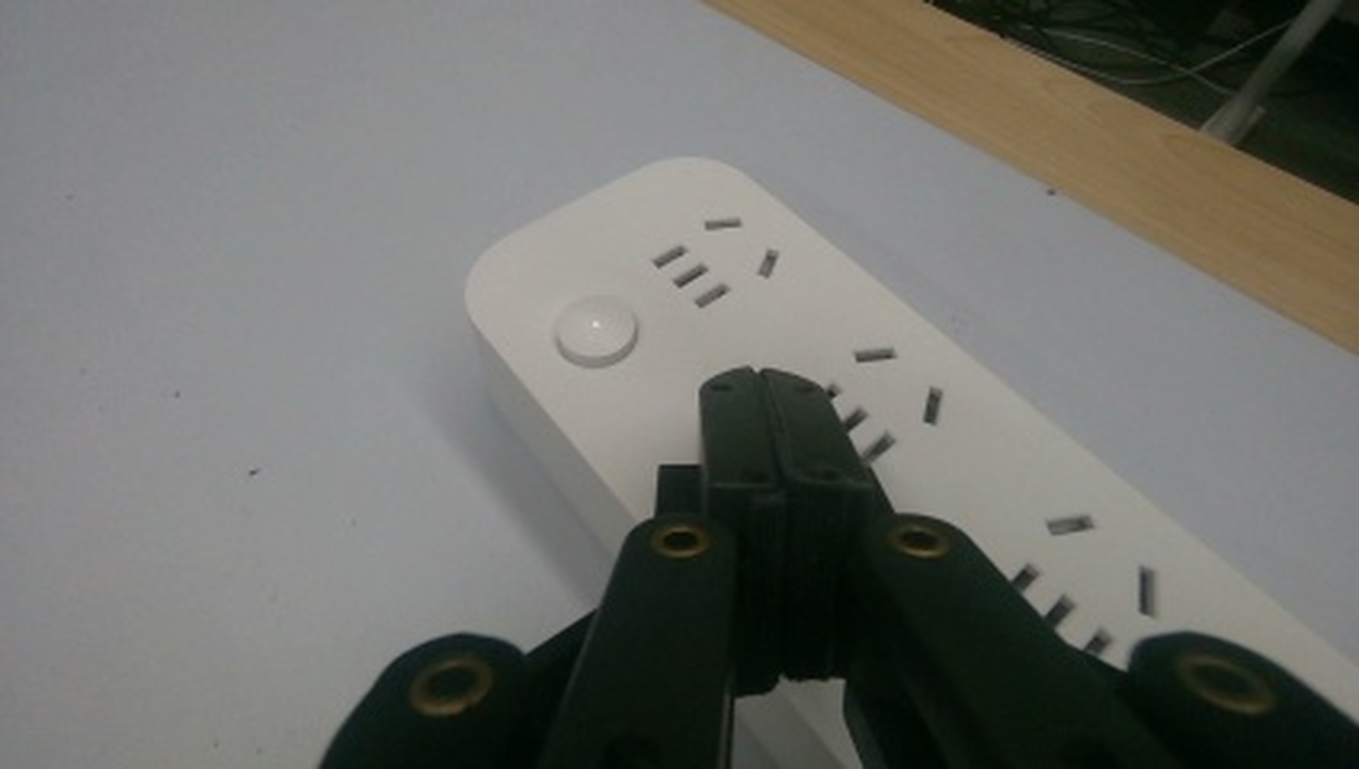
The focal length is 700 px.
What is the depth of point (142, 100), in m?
0.213
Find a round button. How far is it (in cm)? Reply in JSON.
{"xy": [594, 331], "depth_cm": 12.7}
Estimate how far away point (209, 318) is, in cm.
16.7
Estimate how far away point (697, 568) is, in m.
0.066
